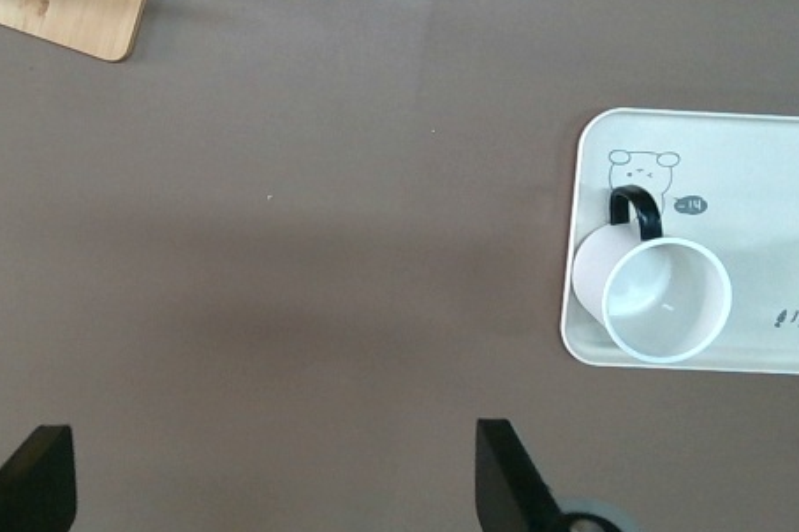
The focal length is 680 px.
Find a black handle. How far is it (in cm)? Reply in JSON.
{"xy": [623, 194], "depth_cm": 54.1}
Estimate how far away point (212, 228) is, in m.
0.572
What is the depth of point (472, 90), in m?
0.557
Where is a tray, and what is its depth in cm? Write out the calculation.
Location: (752, 185)
Edge pixels: (719, 370), (730, 115)
Span in the image = √((730 − 719)² + (370 − 115)²) = 255 px
Physical span ≈ 22.0 cm
Distance = focal length × physical span ÷ span in the image = 680 × 22.0 ÷ 255 = 58.7 cm
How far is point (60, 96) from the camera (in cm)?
55.9
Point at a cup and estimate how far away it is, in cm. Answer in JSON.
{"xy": [659, 291], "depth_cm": 57.9}
